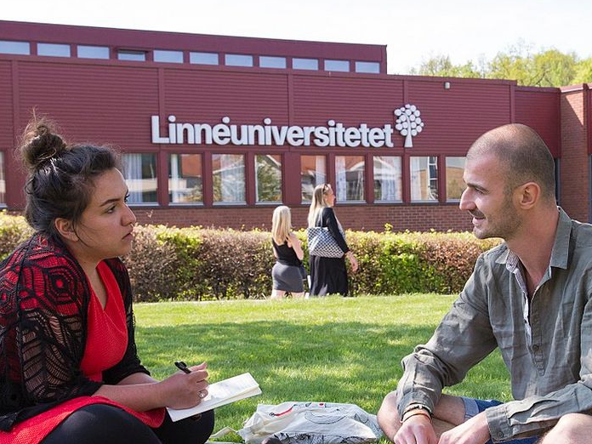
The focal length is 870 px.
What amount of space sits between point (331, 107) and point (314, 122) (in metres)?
0.71

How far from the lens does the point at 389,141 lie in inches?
1061

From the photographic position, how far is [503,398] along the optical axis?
5.63 metres

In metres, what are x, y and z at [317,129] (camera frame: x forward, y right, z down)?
(26.18, 0.65, -2.77)

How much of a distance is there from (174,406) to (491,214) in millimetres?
1563

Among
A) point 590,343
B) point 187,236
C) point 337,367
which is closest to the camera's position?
point 590,343

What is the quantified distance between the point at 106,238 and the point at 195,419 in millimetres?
1050

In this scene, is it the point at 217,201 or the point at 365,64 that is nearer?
the point at 217,201

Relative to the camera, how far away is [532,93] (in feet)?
98.2

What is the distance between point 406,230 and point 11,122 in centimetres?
1180

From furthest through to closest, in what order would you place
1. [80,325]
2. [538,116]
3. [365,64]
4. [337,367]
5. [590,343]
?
[365,64] > [538,116] > [337,367] > [80,325] > [590,343]

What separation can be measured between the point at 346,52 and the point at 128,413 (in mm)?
44676

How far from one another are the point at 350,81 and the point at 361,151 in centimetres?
217

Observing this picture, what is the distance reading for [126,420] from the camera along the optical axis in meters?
3.42

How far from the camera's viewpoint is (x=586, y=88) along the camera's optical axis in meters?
29.6

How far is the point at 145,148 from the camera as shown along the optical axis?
80.0ft

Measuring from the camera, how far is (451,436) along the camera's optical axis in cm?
306

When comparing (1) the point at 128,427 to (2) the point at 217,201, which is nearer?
(1) the point at 128,427

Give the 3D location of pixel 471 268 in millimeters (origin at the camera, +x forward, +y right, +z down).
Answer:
(15734, 3196, 843)

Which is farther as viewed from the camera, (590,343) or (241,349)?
(241,349)

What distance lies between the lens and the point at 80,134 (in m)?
23.9

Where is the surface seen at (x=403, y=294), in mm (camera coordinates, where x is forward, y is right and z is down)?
(14637, 1821, 1230)

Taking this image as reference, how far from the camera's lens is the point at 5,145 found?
75.7 feet
